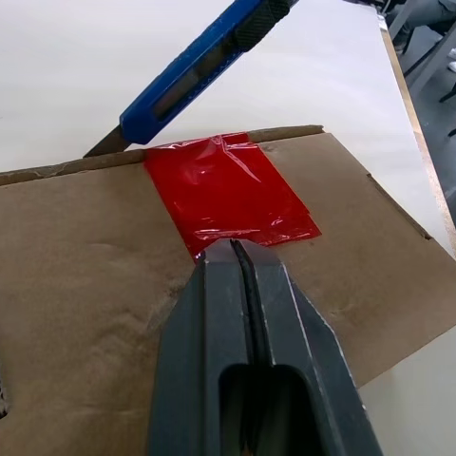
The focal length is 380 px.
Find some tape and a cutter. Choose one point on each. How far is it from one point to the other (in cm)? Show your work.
Tape: at (227, 195), depth: about 13.3 cm
Cutter: at (188, 80), depth: about 13.1 cm
Difference across the image: about 4.2 cm
Depth difference = 13.3 - 13.1 = 0.2 cm
Total distance = sqrt(difference across the image^2 + depth difference^2) = sqrt(4.2^2 + 0.2^2) = 4.2 cm
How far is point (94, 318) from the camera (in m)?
0.093
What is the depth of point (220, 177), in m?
0.139
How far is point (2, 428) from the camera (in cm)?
7.4
